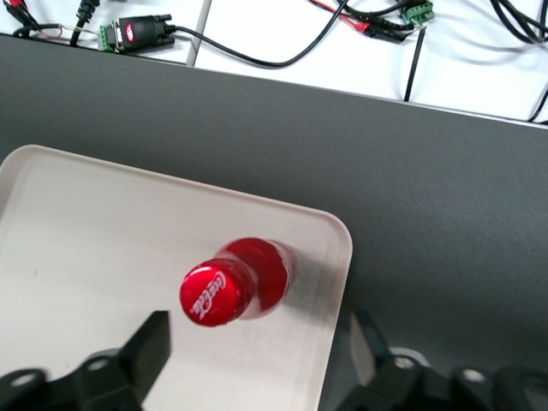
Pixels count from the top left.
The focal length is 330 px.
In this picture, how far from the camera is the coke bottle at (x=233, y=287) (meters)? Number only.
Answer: 0.140
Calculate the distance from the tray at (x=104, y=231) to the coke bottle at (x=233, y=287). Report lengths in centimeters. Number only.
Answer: 25.6
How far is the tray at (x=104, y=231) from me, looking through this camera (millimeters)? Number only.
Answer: 339
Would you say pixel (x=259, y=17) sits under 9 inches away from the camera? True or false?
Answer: false
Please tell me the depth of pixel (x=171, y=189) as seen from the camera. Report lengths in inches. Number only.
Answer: 13.4
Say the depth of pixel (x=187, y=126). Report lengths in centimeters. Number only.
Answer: 34.9
